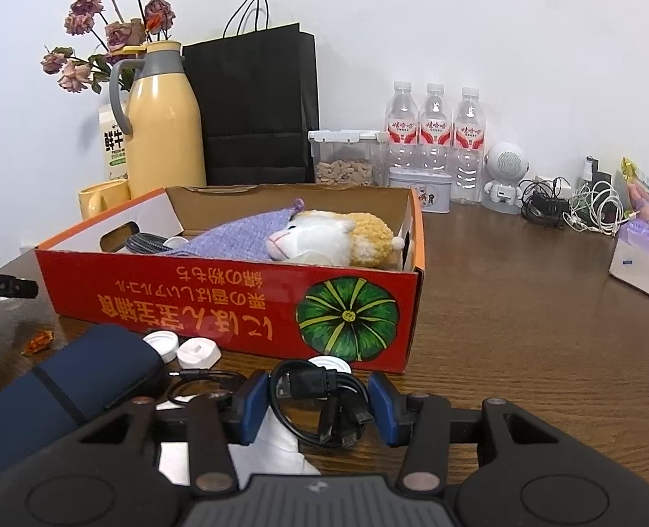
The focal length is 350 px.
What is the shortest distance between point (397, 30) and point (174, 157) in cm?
47.5

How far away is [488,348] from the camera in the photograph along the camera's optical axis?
9.09 inches

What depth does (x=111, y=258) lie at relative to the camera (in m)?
0.22

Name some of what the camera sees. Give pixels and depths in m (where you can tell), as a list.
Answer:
- coiled black cable (324, 403)
- navy pouch (63, 394): 0.142 m

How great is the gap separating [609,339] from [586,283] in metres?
0.12

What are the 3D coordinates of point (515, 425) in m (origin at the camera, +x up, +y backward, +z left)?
(-0.041, -0.075, -0.050)

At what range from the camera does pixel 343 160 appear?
566 millimetres

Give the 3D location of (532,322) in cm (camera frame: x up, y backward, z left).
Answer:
(-4.6, -25.9, -17.8)

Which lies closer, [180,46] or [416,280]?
[416,280]

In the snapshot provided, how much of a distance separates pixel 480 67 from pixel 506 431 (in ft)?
2.29

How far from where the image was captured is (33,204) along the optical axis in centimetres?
92.4

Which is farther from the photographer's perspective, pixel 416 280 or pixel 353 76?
pixel 353 76

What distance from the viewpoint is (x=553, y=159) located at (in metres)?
0.59

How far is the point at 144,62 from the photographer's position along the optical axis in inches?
17.82

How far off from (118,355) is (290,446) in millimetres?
119

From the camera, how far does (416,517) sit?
44 mm

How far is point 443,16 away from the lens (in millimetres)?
531

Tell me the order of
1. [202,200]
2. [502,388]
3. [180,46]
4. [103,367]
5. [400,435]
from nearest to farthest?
[400,435] < [103,367] < [502,388] < [202,200] < [180,46]
